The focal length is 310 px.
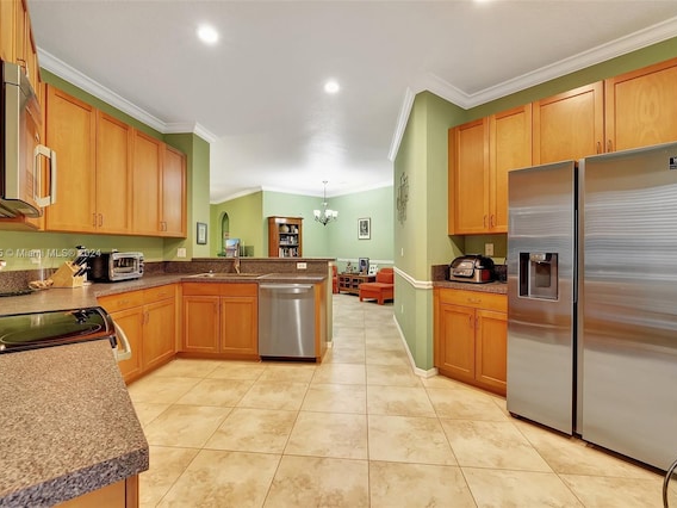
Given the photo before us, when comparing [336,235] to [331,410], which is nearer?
[331,410]

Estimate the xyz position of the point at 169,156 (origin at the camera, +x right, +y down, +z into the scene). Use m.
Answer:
(-1.94, -1.11, 3.48)

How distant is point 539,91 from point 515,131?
0.45 metres

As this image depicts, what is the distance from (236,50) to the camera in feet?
7.75

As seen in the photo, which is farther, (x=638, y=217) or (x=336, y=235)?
(x=336, y=235)

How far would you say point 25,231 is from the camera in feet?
7.79

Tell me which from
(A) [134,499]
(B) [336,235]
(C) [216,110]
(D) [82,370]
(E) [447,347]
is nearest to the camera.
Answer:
(A) [134,499]

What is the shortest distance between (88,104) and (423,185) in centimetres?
306

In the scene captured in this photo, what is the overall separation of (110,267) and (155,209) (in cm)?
81

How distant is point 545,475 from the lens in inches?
65.8

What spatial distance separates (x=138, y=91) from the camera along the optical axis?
2919 mm

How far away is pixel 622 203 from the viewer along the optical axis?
180cm

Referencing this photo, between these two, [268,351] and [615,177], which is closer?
[615,177]

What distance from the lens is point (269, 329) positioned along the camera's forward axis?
10.5 ft

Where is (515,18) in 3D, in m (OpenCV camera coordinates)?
(1.17, -1.56, 2.08)

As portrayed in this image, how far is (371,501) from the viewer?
1.47 metres

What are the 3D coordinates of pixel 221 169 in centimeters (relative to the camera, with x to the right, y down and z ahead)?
(-230, -164, 595)

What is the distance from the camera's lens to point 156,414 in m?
2.19

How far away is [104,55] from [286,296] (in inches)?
99.7

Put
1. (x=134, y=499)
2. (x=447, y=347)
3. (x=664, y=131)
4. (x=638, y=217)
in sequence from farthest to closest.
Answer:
(x=447, y=347) > (x=664, y=131) > (x=638, y=217) > (x=134, y=499)

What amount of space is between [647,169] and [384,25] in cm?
181

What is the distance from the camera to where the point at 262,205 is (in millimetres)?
7625

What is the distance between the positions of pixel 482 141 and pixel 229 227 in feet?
24.0
